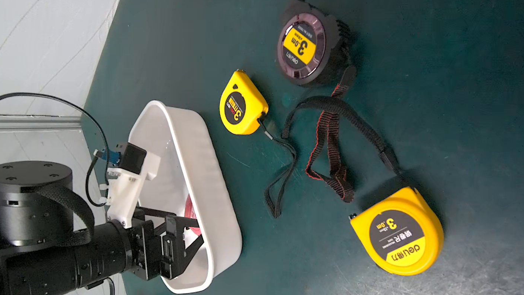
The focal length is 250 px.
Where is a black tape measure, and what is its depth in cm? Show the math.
Pixel: (316, 37)
Opposite edges: (283, 27), (342, 70)
Size in pixels = √((342 − 283)² + (70 − 27)²) = 73 px
Actual size ≈ 6.3 cm
Distance = focal length × actual size ÷ size in pixels = 250 × 6.3 ÷ 73 = 21.6 cm
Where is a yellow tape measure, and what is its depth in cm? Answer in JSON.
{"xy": [398, 228], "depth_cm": 18.8}
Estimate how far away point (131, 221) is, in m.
0.296
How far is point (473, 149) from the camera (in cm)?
17.4
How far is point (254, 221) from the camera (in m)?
0.328
